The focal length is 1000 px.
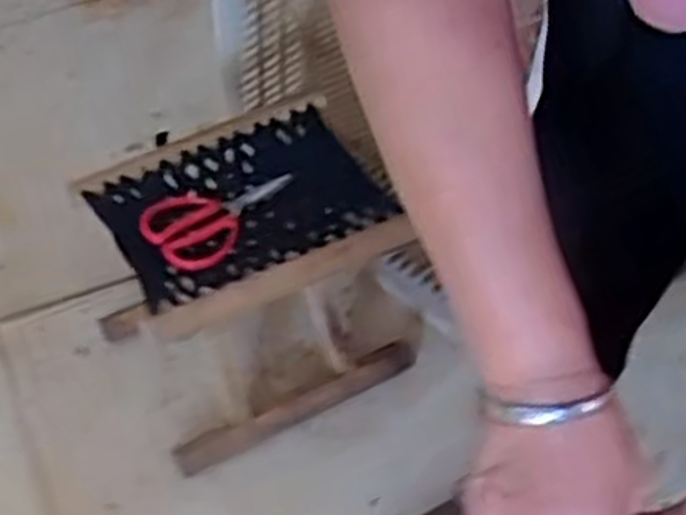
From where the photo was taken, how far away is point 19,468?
1.113m

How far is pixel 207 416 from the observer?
3.778ft

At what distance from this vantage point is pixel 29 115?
57.24 inches

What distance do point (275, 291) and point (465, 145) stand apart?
49.6cm

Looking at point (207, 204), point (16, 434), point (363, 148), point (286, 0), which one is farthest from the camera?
point (363, 148)

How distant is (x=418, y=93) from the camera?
461mm

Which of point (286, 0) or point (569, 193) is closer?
point (569, 193)

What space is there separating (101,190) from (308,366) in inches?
13.38

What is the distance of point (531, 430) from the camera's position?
1.585 ft

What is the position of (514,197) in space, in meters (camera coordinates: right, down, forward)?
(0.078, -0.028, 0.470)

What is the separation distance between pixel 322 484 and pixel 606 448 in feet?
2.177

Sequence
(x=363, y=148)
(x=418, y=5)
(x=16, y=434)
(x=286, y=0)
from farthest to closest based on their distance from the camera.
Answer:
(x=363, y=148) → (x=286, y=0) → (x=16, y=434) → (x=418, y=5)

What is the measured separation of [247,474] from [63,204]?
499 mm

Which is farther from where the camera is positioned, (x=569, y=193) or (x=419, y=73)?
(x=569, y=193)

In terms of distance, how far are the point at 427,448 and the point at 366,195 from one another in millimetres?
299

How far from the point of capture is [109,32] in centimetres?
162.9

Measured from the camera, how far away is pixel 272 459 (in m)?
1.111

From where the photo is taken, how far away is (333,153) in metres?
1.084

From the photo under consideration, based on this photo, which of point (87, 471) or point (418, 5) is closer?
point (418, 5)

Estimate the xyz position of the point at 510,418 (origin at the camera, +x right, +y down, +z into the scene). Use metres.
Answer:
(0.079, 0.076, 0.483)

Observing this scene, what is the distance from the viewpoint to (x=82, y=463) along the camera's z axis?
3.657 ft

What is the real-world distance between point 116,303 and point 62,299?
0.241 feet

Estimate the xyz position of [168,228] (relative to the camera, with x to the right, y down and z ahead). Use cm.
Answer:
(-17.3, -2.9, 98.7)
